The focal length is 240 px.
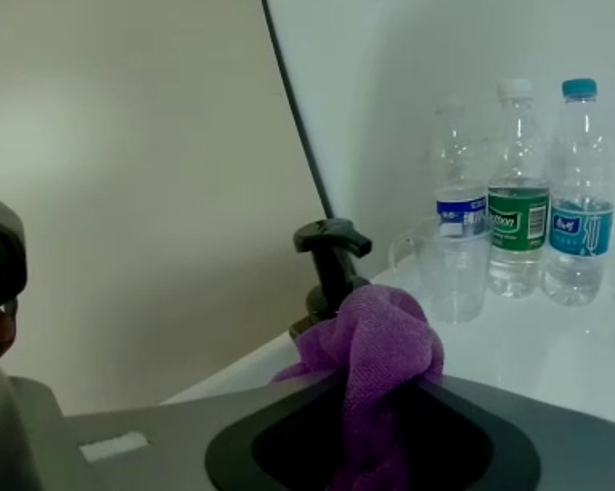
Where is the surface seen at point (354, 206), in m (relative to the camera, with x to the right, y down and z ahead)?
(0.107, -0.094, 0.565)

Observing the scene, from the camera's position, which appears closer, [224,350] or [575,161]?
[575,161]

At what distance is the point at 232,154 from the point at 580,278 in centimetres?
66.9

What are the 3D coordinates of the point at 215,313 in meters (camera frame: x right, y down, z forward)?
(-0.214, 0.152, 0.560)

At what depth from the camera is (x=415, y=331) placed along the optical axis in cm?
9.1

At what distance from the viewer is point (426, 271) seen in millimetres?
234

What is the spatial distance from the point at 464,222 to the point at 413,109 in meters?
0.229

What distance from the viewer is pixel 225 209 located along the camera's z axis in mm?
571

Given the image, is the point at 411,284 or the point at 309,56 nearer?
the point at 411,284

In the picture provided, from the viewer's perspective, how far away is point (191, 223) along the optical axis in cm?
55.0

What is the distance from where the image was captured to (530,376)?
0.122 metres

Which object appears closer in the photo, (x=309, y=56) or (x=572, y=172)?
(x=572, y=172)

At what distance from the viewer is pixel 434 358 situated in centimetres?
8.6

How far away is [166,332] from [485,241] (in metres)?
0.630

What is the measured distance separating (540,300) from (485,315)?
0.071 meters

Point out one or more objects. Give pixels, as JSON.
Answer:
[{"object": "clear plastic cup", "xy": [450, 276]}]

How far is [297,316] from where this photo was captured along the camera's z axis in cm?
61.5

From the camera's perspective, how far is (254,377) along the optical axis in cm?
21.2
